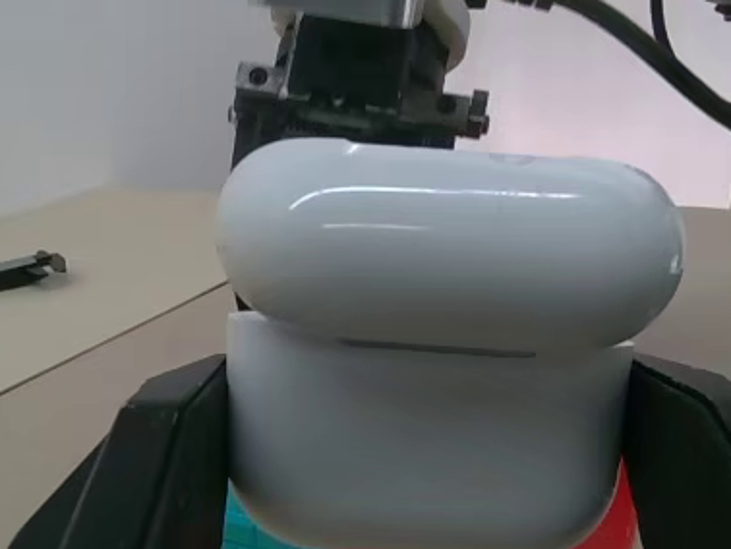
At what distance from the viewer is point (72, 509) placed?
65 mm

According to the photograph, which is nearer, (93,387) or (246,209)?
(246,209)

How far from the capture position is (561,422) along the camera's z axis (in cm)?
8.9

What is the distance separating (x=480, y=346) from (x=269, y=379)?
25mm

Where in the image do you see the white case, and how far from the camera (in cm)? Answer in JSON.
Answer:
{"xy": [449, 358], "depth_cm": 8.9}

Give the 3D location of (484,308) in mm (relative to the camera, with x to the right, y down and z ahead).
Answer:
(12, 4, 81)

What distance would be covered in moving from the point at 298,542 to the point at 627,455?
0.142ft

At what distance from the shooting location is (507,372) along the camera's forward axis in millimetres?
89

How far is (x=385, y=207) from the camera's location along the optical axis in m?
0.079

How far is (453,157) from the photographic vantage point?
0.083 meters

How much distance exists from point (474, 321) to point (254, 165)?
0.029 meters

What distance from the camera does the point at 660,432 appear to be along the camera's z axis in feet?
0.283

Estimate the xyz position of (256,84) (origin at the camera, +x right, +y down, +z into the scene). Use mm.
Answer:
(-31, -53, 220)

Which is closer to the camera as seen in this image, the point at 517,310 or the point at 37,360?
the point at 517,310

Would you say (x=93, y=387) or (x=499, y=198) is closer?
(x=499, y=198)

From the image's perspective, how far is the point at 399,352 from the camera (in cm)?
8.9

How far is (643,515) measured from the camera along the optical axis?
9.0 cm

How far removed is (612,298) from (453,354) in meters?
0.019
